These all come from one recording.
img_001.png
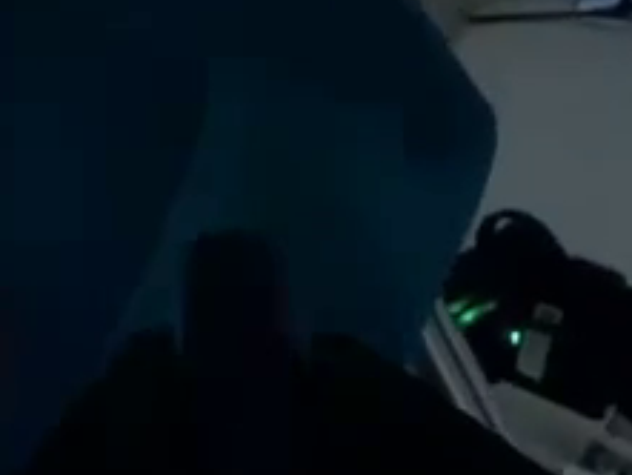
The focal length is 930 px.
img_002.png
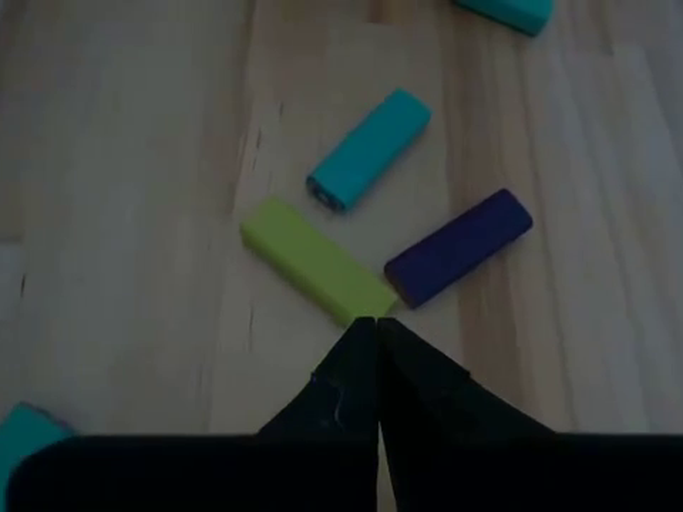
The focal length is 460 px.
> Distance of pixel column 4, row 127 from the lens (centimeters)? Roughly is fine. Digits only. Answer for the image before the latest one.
17
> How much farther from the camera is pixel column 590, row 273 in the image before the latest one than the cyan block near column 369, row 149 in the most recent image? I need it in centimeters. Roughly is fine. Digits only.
26
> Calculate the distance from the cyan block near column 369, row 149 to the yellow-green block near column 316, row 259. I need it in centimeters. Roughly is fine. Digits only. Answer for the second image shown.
7
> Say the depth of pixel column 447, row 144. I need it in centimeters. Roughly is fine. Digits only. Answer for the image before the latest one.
19
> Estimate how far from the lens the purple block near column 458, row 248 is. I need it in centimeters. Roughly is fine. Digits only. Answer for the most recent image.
22
